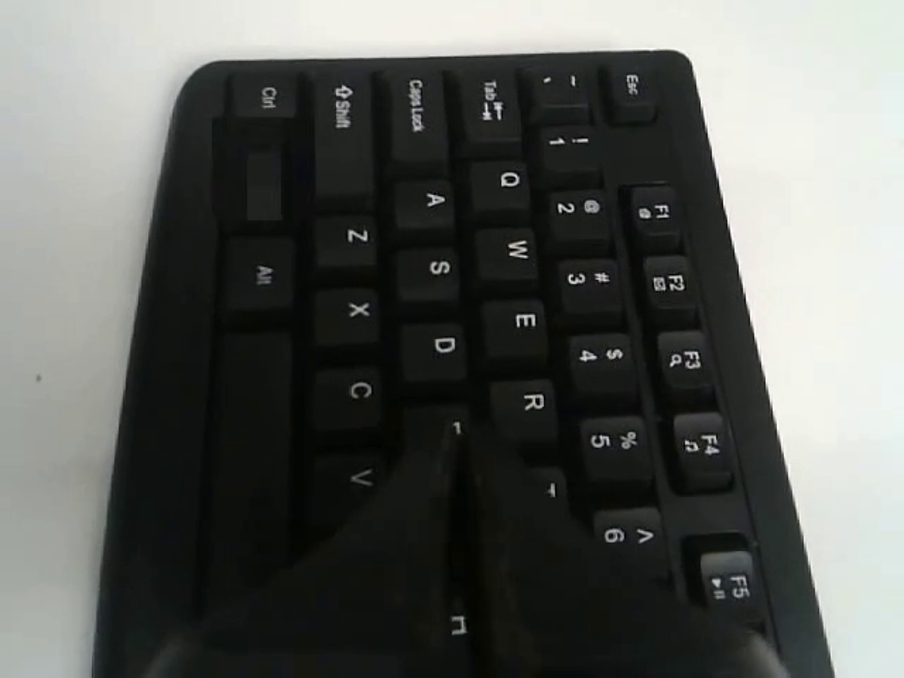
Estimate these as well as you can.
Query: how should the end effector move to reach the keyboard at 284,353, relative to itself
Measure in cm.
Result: Left 3.8 centimeters; up 1.1 centimeters; forward 4.0 centimeters.
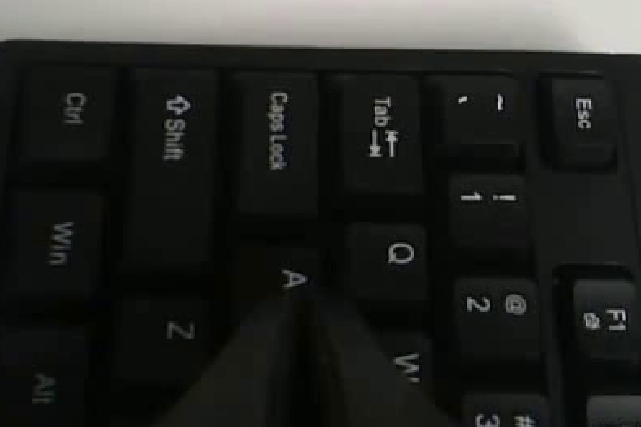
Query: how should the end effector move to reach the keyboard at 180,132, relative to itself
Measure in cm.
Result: Left 2.1 centimeters; up 2.8 centimeters; forward 3.7 centimeters.
